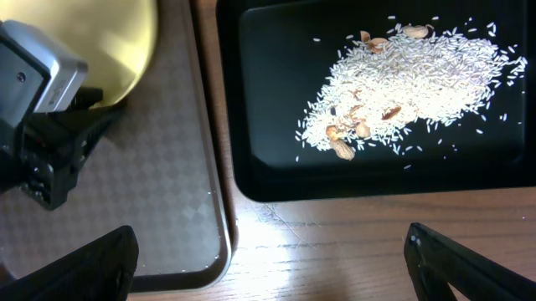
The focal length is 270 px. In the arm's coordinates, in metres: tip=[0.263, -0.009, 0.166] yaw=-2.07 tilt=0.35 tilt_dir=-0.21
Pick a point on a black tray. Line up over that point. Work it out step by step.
Black tray: pixel (276, 63)
Going straight down, the gripper lands at: (285, 168)
Error right in the image ≈ -0.009 m
Error up in the image ≈ 0.101 m
Image right, in the arm's axes = (cos(yaw), sin(yaw)) = (cos(-2.07), sin(-2.07)) = (-0.479, -0.878)
Image up, in the arm's axes = (-sin(yaw), cos(yaw)) = (0.878, -0.479)
Move = error right × image right + error up × image up = -0.009 × (-0.479, -0.878) + 0.101 × (0.878, -0.479) = (0.093, -0.040) m
Goal = tip + move = (0.263, -0.009) + (0.093, -0.040) = (0.356, -0.049) m
Length of the move = √(0.093² + (-0.040)²) = 0.101 m
Lined up before the move (within 0.02 m)? 0.101 ≥ 0.02, so no
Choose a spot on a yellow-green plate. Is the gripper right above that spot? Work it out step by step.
Yellow-green plate: pixel (105, 28)
Going straight down, the gripper lands at: (285, 168)
Error right in the image ≈ -0.181 m
Error up in the image ≈ 0.137 m
Image right, in the arm's axes = (cos(yaw), sin(yaw)) = (cos(-2.07), sin(-2.07)) = (-0.479, -0.878)
Image up, in the arm's axes = (-sin(yaw), cos(yaw)) = (0.878, -0.479)
Move = error right × image right + error up × image up = -0.181 × (-0.479, -0.878) + 0.137 × (0.878, -0.479) = (0.207, 0.093) m
Goal = tip + move = (0.263, -0.009) + (0.207, 0.093) = (0.470, 0.084) m
Length of the move = √(0.207² + 0.093²) = 0.227 m
Lined up (within 0.02 m)? 0.227 ≥ 0.02, so no
